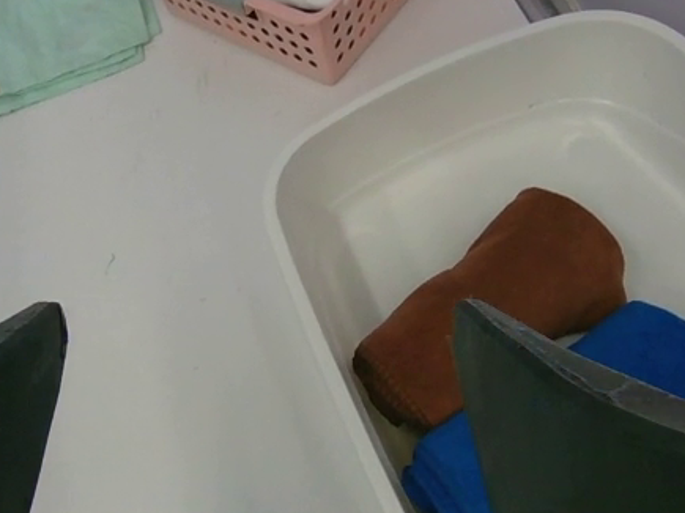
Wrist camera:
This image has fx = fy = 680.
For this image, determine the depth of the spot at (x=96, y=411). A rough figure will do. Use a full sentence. Seen from the camera, the spot at (x=96, y=411) lies at a depth of 0.45 m.
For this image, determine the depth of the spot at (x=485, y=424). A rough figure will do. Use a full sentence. Seen from the camera, the spot at (x=485, y=424) lies at a depth of 0.13 m.
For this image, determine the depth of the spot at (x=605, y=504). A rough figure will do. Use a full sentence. Seen from the camera, the spot at (x=605, y=504) lies at a depth of 0.09 m.
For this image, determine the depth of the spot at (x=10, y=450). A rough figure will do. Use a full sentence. Seen from the camera, the spot at (x=10, y=450) lies at a depth of 0.11 m.
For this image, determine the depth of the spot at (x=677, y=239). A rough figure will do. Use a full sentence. Seen from the camera, the spot at (x=677, y=239) lies at a depth of 0.45 m.
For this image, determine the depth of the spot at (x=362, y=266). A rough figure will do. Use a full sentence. Seen from the camera, the spot at (x=362, y=266) lies at a depth of 0.47 m.
